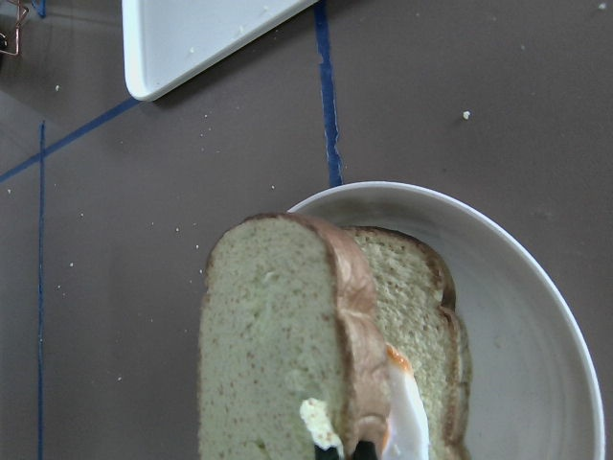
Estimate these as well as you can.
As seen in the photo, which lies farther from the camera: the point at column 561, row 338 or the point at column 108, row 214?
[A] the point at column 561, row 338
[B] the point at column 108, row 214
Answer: [B]
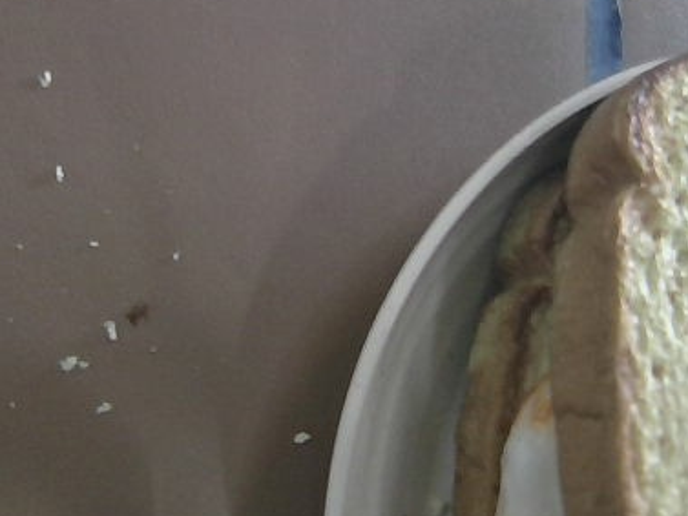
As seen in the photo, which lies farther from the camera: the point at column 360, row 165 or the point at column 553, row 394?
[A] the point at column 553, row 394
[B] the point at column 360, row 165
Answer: [B]
